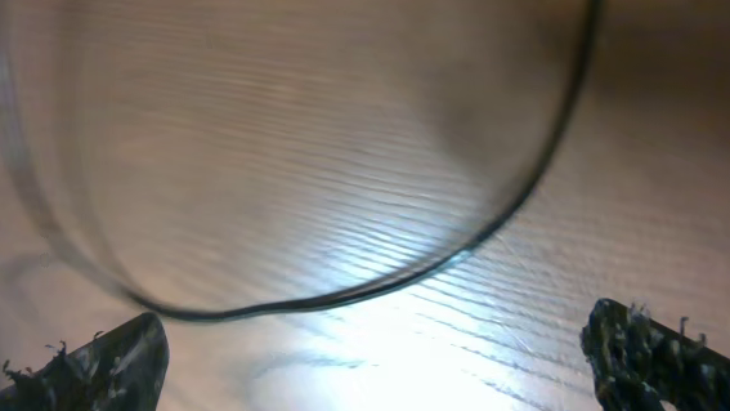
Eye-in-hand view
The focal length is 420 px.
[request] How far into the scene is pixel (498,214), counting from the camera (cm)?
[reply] Pixel (498,214) sits about 18.3 centimetres away.
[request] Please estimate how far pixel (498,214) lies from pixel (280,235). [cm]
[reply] I'd say 11.1 centimetres.
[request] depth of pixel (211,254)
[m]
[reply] Estimated at 0.239 metres.
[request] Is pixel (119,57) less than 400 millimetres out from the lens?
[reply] yes
